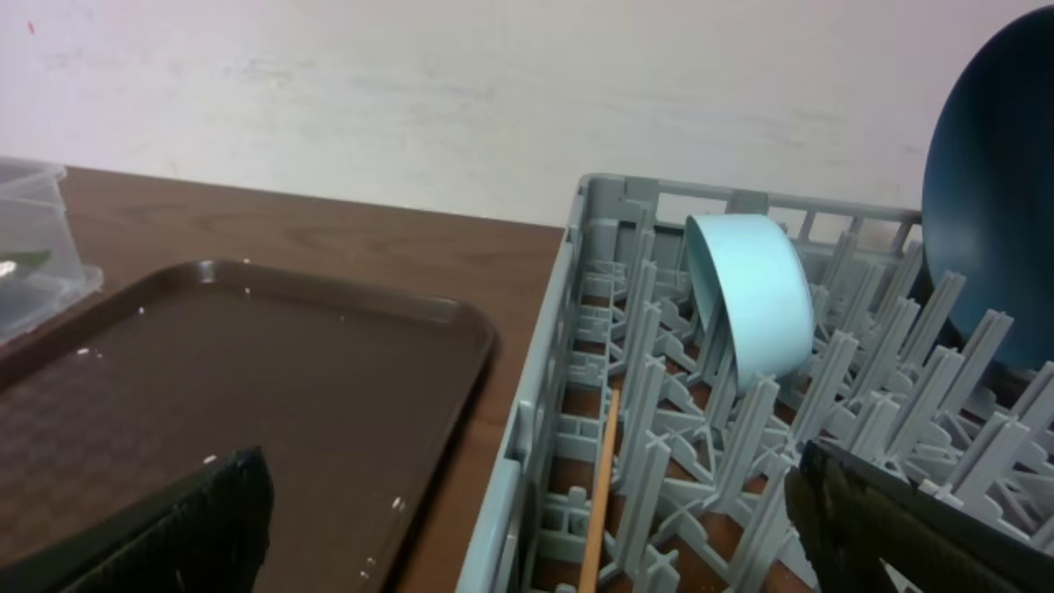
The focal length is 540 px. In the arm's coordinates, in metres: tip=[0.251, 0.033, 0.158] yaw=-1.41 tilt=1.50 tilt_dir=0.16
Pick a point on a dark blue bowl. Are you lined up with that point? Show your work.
Dark blue bowl: at (990, 162)
Going straight down, the gripper lands: below the picture
Error right in the picture ≈ 0.326 m
Error up in the picture ≈ 0.304 m
Picture right, in the arm's axes = (cos(yaw), sin(yaw)) = (cos(-1.41), sin(-1.41)) = (0.160, -0.987)
Picture up, in the arm's axes = (-sin(yaw), cos(yaw)) = (0.987, 0.160)
Move = error right × picture right + error up × picture up = 0.326 × (0.160, -0.987) + 0.304 × (0.987, 0.160) = (0.352, -0.273) m
New position = tip + move = (0.251, 0.033) + (0.352, -0.273) = (0.603, -0.240) m
Length of the move = √(0.352² + (-0.273)²) = 0.445 m
Lined up (within 0.02 m)? 0.445 ≥ 0.02, so no
